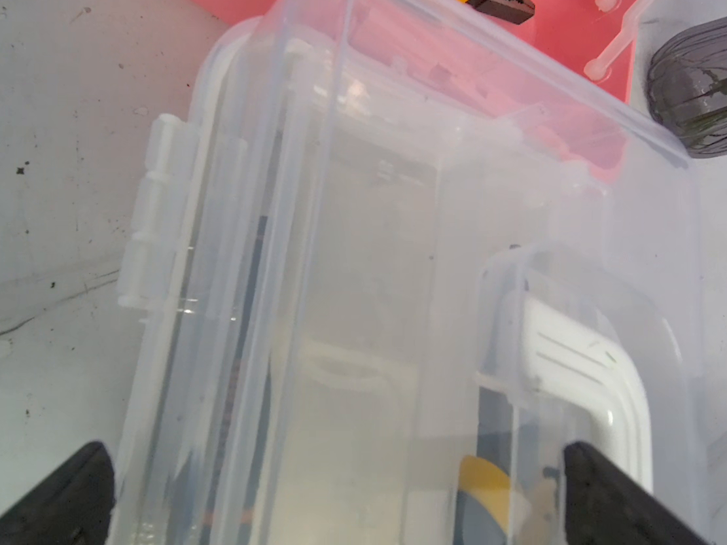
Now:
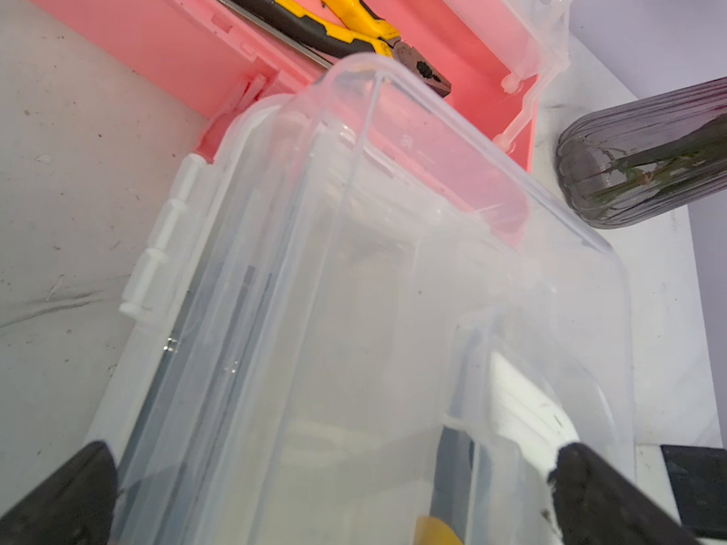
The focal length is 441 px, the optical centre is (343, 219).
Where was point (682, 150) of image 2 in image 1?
out of view
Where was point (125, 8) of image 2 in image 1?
out of view
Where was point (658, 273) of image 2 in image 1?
out of view
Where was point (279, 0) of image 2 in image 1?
out of view
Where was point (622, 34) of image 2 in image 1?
out of view
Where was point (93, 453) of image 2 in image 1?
on the gripper
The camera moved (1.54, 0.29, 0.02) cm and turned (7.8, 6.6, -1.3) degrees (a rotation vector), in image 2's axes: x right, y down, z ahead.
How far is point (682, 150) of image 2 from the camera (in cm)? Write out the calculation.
In image 1: out of view, so can't triangulate
Depth ~ 35.2 cm
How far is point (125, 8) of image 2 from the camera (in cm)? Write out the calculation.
In image 1: out of view, so can't triangulate
Depth ~ 16.5 cm
